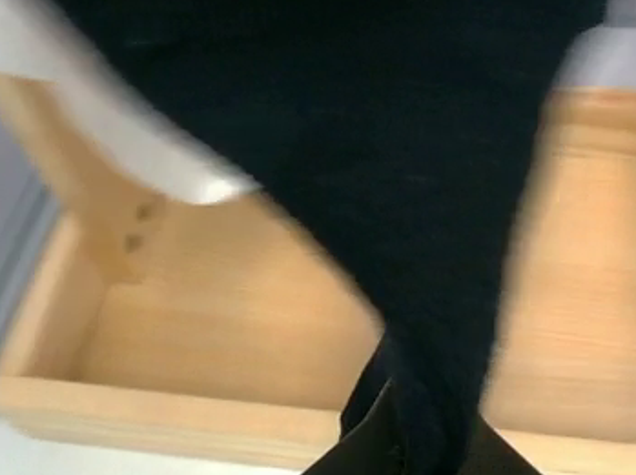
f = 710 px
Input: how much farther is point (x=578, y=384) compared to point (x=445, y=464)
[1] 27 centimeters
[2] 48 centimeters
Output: [1] 27 centimeters
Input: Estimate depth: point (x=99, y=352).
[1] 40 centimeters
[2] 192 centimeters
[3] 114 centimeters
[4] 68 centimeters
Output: [1] 40 centimeters
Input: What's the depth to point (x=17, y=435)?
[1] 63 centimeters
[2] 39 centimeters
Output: [2] 39 centimeters
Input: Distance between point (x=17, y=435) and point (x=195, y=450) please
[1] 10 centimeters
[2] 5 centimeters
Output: [1] 10 centimeters
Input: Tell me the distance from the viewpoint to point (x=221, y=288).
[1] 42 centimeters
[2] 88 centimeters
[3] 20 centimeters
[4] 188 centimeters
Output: [1] 42 centimeters
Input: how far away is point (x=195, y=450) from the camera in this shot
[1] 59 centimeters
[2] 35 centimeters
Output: [2] 35 centimeters
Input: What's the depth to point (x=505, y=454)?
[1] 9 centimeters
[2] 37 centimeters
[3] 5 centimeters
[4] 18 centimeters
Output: [1] 9 centimeters
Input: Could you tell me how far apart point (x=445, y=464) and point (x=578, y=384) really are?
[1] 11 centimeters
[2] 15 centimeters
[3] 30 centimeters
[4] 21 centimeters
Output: [3] 30 centimeters
